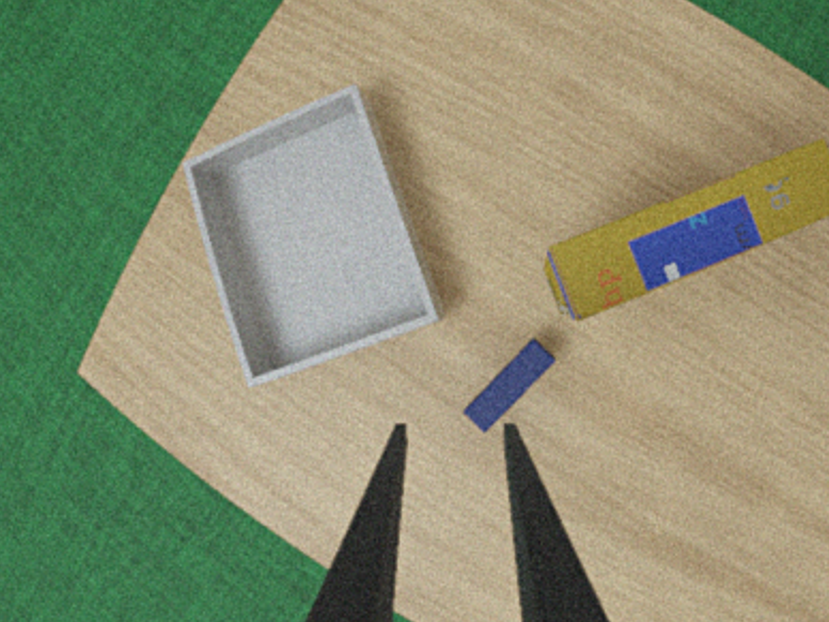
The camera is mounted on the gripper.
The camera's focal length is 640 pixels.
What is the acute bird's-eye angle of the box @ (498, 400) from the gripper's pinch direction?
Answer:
46°
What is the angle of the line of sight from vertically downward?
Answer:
11°
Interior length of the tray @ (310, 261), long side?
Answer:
12.6 cm
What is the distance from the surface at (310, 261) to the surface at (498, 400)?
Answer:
13.3 cm
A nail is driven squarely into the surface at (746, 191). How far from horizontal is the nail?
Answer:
90°
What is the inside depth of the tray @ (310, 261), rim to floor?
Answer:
2.8 cm
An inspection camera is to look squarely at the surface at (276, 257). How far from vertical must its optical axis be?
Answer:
0°
